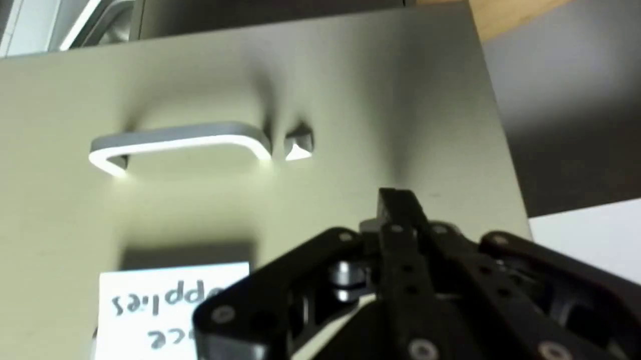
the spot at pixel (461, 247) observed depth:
115 millimeters
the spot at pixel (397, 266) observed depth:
99 millimeters
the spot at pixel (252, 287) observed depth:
97 millimeters
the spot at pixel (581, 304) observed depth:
99 millimeters
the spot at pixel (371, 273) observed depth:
125 millimeters
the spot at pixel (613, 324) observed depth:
93 millimeters
